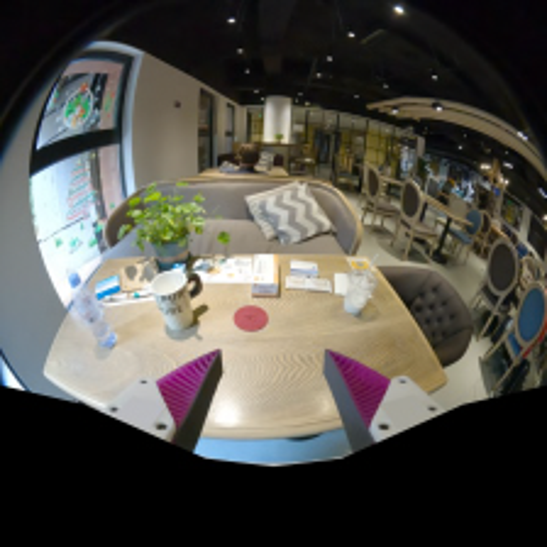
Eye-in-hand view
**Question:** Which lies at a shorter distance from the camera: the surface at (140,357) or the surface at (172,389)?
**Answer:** the surface at (172,389)

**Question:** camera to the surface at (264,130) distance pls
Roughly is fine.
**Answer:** 4360 mm

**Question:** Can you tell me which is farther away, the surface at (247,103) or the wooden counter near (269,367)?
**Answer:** the surface at (247,103)

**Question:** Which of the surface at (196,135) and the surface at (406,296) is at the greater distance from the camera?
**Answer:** the surface at (196,135)

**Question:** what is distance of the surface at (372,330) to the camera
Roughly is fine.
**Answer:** 524 mm

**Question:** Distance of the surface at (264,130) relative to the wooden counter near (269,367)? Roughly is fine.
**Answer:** 5372 mm

